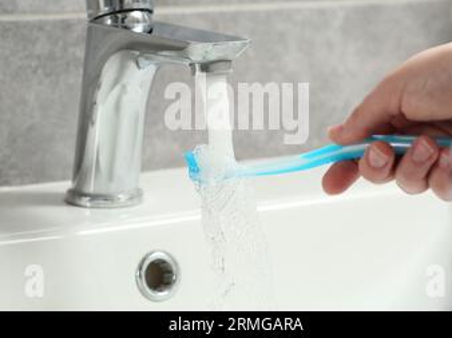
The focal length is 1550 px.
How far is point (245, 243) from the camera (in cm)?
85.4
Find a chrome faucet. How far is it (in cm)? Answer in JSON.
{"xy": [130, 66], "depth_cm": 89.4}
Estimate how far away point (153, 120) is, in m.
0.997
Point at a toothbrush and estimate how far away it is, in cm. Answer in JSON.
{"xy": [313, 156], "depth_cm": 83.7}
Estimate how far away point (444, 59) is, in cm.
79.8
